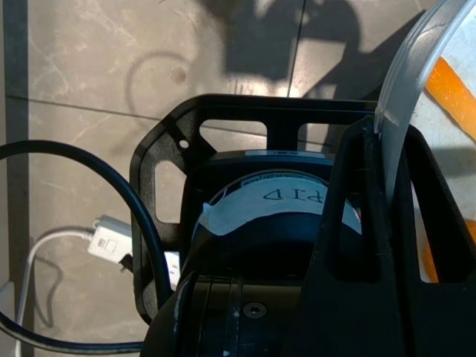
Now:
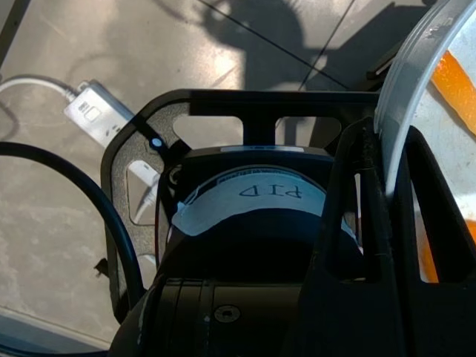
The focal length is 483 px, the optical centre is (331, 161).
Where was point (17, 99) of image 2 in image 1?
[51, 251]
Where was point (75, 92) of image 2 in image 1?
[91, 231]
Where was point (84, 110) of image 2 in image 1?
[102, 245]
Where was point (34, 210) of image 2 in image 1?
[100, 331]
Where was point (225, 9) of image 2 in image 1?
hidden
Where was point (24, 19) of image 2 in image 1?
[30, 188]
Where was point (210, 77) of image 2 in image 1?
hidden
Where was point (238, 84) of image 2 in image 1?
hidden
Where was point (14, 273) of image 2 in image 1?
out of view
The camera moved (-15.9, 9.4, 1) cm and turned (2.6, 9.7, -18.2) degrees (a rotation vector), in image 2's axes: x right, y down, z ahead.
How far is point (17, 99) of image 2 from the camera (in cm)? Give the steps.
Same point in image 1: (51, 251)
Lens distortion: small
Corrected for the turn = (51, 251) rotated by (-2.6, -9.7, 18.2) degrees = (-93, 168)
Disparity in x = -93 - 17 = -110 px
Pixels from centre = -93 - 331 = -424 px
Depth = (focal length × move right - pixels from centre × move ahead) / disparity = (483 × (-15.9) - (-424) × 1) / (-110) = (-7679.7 - (-424)) / (-110) = -7255.7 / (-110) = 66.0 cm
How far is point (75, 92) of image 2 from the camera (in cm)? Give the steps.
Same point in image 1: (91, 231)
Lens distortion: small
Corrected for the turn = (91, 231) rotated by (-2.6, -9.7, 18.2) degrees = (-37, 160)
Disparity in x = -37 - 75 = -112 px
Pixels from centre = -37 - 331 = -368 px
Depth = (focal length × move right - pixels from centre × move ahead) / disparity = (483 × (-15.9) - (-368) × 1) / (-112) = (-7679.7 - (-368)) / (-112) = -7311.7 / (-112) = 65.3 cm
